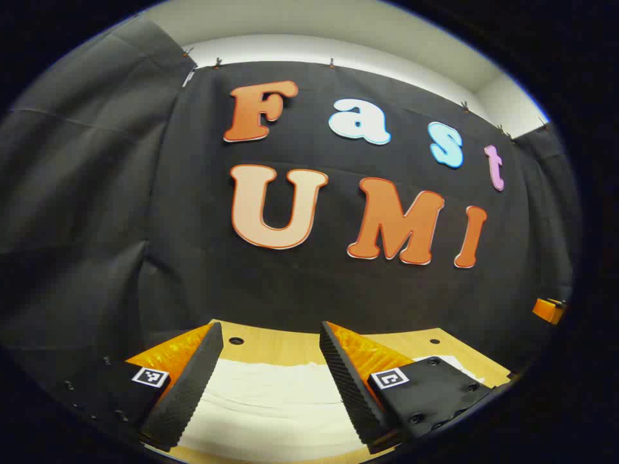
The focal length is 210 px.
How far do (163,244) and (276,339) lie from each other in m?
0.600

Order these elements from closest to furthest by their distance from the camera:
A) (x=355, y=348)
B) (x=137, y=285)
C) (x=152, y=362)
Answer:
1. (x=152, y=362)
2. (x=355, y=348)
3. (x=137, y=285)

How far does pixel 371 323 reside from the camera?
2.504ft

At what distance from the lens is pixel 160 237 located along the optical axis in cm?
63.4

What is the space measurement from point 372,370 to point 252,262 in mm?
702

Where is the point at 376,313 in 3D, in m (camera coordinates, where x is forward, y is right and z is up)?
(0.760, 0.288, -0.372)

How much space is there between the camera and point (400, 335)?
2.302ft

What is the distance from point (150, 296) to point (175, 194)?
488 mm

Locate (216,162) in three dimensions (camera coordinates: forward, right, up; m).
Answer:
(0.706, -0.351, 0.317)

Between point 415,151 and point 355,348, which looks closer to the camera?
point 355,348

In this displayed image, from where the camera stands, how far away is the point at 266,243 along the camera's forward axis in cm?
73.2

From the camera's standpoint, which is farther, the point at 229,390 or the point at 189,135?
the point at 189,135

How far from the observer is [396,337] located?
26.86 inches

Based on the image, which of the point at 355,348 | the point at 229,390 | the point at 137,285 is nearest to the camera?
the point at 355,348

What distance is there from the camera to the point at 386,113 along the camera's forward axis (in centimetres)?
68.8

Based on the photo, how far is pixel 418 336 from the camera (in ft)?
2.203

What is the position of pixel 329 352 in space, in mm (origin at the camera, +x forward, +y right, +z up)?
(120, 18, -93)

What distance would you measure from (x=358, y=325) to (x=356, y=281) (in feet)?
0.735

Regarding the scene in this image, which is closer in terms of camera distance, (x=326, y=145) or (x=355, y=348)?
(x=355, y=348)

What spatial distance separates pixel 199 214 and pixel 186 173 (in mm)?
198

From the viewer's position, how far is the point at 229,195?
71.9 centimetres

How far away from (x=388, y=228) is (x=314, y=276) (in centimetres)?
34.0

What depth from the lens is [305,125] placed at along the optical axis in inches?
27.50
